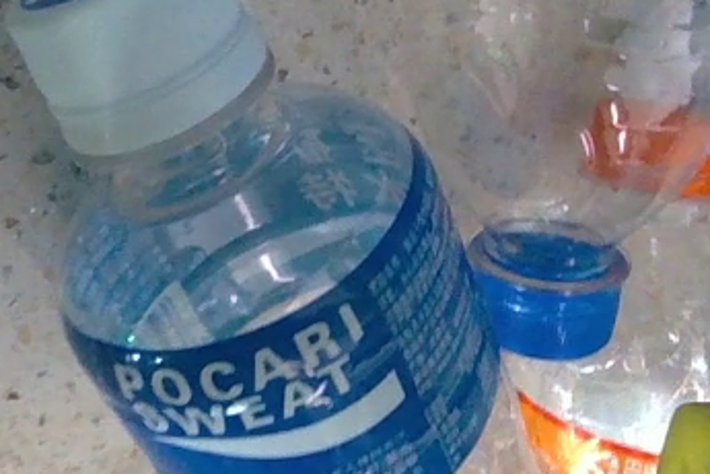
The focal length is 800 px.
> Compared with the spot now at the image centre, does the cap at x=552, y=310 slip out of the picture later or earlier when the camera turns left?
earlier
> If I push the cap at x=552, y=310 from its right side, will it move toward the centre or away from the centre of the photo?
toward the centre
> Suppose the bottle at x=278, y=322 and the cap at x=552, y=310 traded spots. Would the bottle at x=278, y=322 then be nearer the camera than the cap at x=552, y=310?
no
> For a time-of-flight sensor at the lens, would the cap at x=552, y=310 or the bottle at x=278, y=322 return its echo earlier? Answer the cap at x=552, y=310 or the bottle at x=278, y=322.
the bottle
